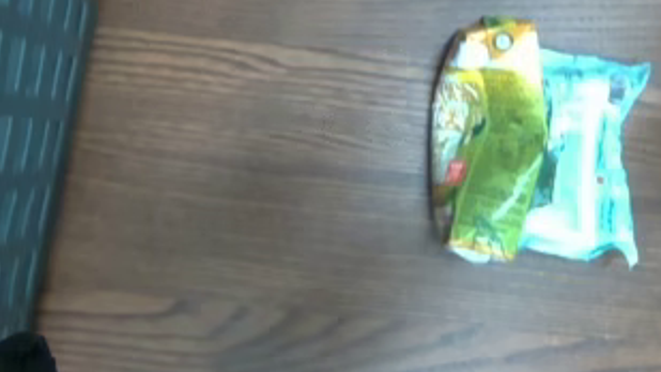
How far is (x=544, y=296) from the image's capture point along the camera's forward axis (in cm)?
42.7

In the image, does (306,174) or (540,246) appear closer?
(540,246)

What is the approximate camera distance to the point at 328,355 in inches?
17.36

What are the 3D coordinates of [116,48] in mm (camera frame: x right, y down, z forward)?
(-132, -87, 445)

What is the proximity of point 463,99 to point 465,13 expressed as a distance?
0.225 feet

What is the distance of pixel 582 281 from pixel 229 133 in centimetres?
23.8

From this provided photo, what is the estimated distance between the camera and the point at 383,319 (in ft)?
1.43

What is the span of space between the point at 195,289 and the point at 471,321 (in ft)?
0.56

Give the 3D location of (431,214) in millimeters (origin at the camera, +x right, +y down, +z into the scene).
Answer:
(63, 18, 432)

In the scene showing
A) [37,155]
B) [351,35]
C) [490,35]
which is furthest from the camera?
[351,35]

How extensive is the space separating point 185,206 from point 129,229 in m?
0.04

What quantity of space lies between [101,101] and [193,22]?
2.96 inches

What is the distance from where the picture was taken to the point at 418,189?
0.43 m

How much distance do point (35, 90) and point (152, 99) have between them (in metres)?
0.09

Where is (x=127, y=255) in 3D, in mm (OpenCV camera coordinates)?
(-124, 42, 450)

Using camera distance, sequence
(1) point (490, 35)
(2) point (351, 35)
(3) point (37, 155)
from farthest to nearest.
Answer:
(2) point (351, 35) > (3) point (37, 155) > (1) point (490, 35)

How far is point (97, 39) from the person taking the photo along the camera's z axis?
446 millimetres

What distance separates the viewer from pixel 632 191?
420 mm

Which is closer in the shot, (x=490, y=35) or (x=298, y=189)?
(x=490, y=35)

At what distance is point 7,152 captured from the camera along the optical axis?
0.35 meters

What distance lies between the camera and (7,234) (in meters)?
0.38

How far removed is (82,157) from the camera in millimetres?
450

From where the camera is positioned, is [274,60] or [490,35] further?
[274,60]
